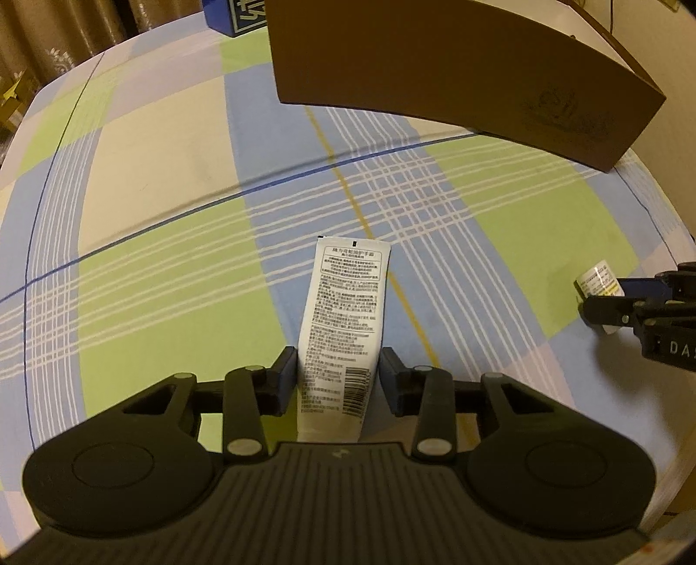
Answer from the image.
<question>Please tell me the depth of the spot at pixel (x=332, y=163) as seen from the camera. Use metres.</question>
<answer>0.228 m.</answer>
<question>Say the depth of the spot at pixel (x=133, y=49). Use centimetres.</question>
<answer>33.6 cm.</answer>
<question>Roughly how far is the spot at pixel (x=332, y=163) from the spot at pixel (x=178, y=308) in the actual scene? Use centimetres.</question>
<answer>14.7 cm.</answer>
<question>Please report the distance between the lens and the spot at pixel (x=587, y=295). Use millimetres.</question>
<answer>172 mm.</answer>
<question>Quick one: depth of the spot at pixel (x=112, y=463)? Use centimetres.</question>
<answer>4.4 cm.</answer>
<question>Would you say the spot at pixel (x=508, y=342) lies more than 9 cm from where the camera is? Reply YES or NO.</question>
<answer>YES.</answer>
